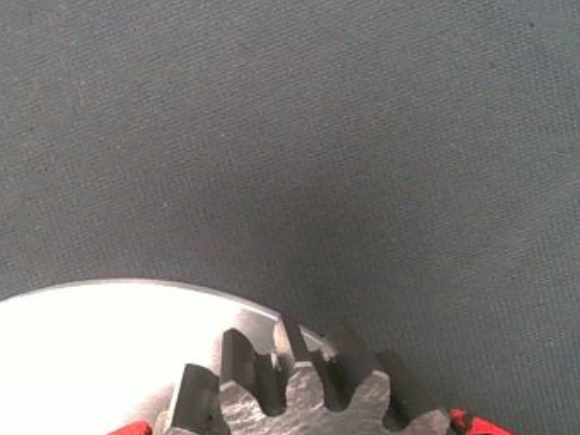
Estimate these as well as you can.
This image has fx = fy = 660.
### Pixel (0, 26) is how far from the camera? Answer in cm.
Around 11.7cm.

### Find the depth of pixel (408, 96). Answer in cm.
12.7cm.

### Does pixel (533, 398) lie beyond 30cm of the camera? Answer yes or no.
No

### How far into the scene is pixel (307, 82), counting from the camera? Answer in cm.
About 12.5cm.

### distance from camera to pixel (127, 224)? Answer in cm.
Approximately 12.3cm.

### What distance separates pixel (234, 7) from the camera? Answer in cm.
About 12.2cm from the camera.

